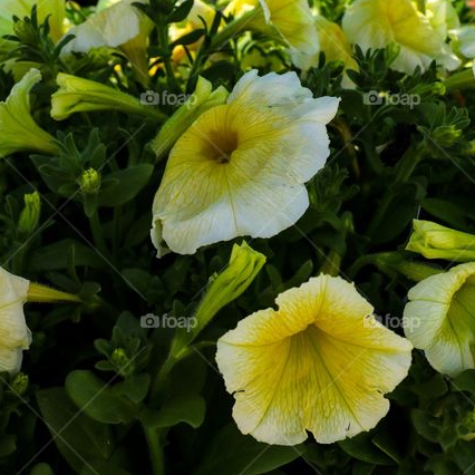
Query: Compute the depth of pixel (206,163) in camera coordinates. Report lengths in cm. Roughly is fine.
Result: about 51 cm
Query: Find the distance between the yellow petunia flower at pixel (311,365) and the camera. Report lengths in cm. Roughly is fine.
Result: about 49 cm
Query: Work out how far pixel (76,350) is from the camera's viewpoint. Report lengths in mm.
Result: about 560 mm
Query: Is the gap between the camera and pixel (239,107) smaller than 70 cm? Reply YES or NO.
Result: YES
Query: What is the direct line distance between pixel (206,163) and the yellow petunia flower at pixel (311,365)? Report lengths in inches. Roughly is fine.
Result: about 3 in
